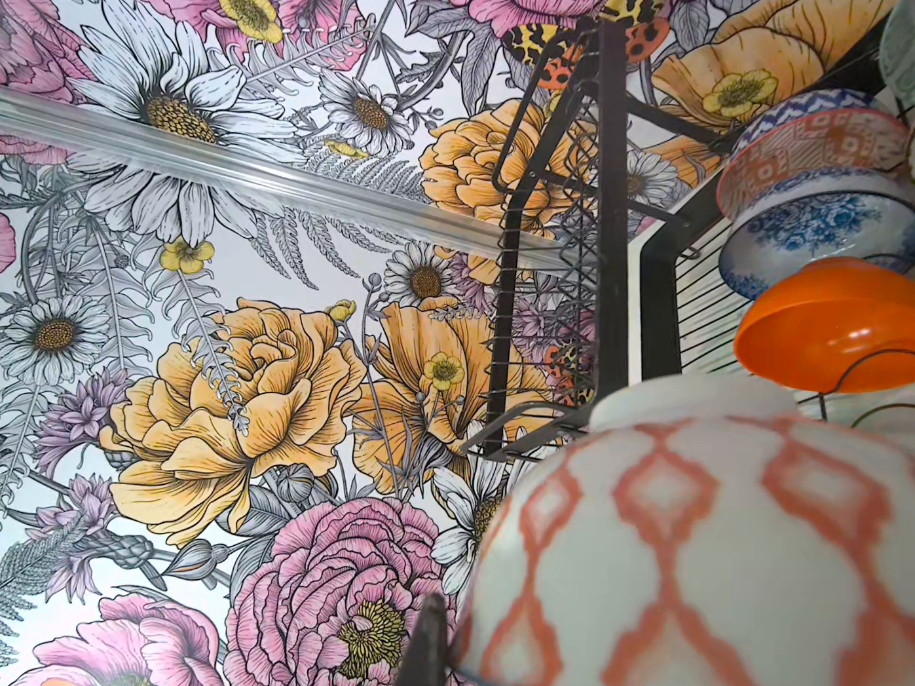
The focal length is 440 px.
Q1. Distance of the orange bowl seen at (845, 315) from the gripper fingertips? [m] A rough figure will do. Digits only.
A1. 0.33

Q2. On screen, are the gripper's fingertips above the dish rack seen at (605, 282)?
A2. no

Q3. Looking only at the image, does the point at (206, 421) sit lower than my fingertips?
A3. no

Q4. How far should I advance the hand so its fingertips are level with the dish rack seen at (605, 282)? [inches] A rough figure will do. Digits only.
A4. 7

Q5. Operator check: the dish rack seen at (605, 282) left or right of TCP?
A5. right

